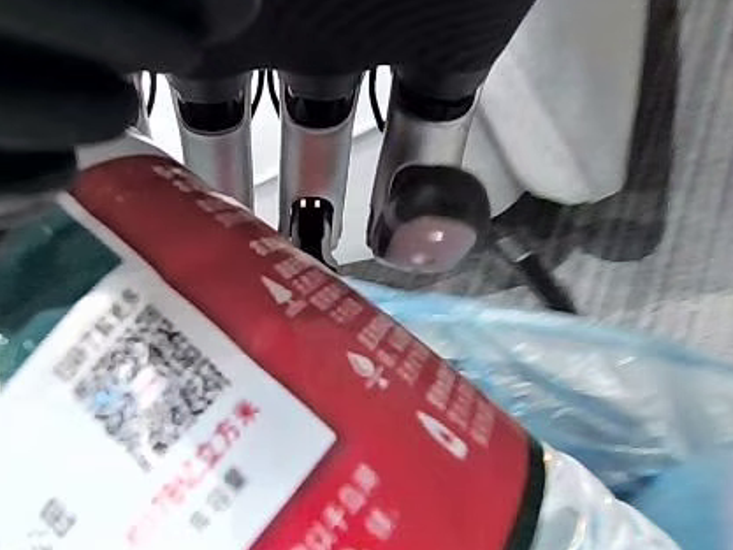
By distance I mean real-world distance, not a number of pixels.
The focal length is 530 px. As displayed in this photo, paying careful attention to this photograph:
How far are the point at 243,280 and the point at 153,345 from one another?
0.016m

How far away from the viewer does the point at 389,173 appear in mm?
127

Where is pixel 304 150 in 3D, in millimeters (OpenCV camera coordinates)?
(-15, -30, 128)

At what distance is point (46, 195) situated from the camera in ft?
0.185

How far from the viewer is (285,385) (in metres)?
0.066

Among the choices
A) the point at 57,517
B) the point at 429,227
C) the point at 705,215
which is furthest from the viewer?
the point at 705,215

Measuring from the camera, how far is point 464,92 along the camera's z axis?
0.110 metres

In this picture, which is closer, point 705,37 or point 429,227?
point 429,227

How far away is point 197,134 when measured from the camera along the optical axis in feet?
0.429

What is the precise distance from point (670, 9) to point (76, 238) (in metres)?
0.748

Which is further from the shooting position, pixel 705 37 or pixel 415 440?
pixel 705 37

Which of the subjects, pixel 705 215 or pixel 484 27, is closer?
pixel 484 27

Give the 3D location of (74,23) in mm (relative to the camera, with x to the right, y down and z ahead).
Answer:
(-26, -22, 43)

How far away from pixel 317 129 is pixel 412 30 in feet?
0.193

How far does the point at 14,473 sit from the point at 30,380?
0.45 inches

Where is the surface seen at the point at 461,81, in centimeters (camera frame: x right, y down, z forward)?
(1.8, -3.7, 10.4)

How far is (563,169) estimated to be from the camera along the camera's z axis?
1.256ft

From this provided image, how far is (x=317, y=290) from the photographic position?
8.0 cm

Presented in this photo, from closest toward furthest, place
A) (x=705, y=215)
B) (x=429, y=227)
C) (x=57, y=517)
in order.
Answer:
1. (x=57, y=517)
2. (x=429, y=227)
3. (x=705, y=215)

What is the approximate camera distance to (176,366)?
6.5 centimetres

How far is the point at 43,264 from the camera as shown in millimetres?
71

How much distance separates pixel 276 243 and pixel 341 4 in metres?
0.038

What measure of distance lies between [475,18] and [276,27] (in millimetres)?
26
